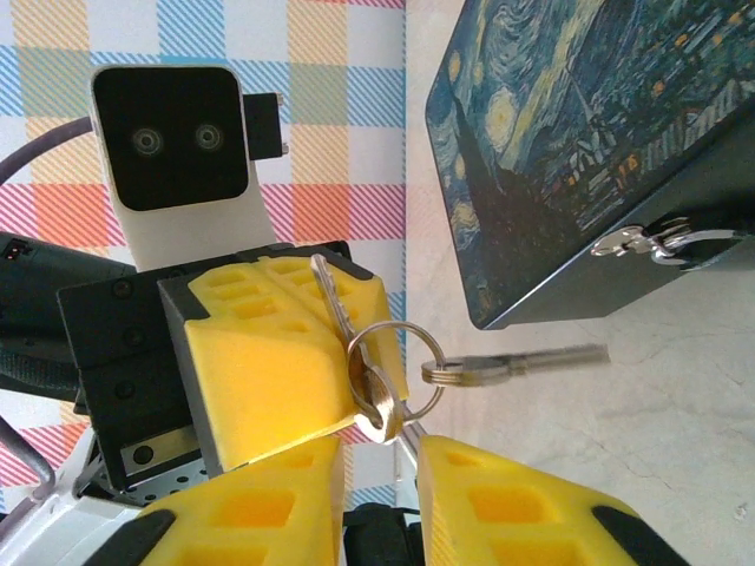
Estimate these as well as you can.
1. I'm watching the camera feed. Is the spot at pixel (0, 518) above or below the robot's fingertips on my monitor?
Below.
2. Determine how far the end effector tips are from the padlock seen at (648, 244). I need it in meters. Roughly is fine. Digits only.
0.14
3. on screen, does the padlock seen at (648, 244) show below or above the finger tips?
Above.
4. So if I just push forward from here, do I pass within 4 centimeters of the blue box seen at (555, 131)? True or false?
False.
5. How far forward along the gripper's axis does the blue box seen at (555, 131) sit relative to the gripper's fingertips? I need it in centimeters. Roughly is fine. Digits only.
13
